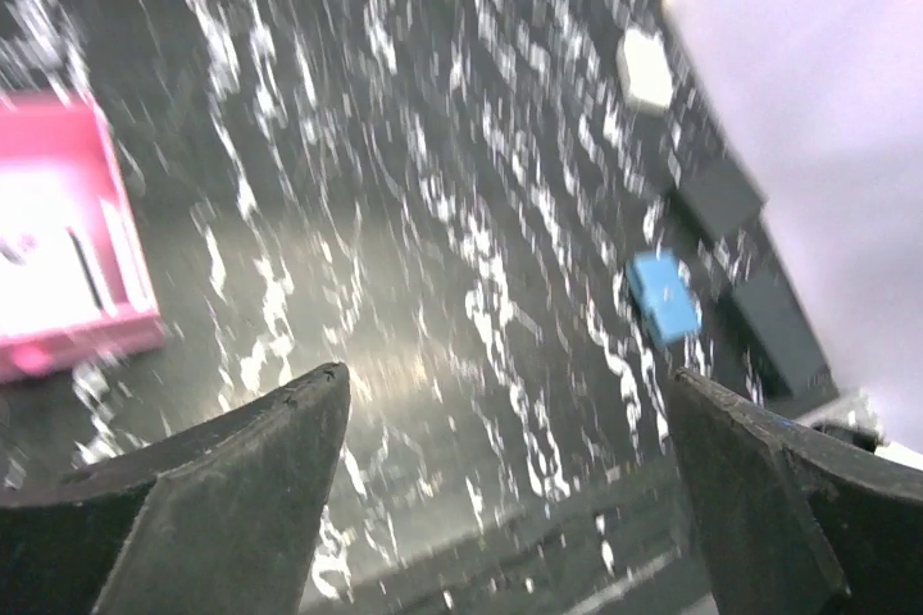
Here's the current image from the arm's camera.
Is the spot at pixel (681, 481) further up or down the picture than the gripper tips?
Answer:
Down.
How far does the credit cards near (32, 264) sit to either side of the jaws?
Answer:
13.5 in to the left.
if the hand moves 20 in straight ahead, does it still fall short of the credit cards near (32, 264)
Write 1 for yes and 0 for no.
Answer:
0
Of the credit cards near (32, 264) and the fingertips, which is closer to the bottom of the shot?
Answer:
The fingertips.
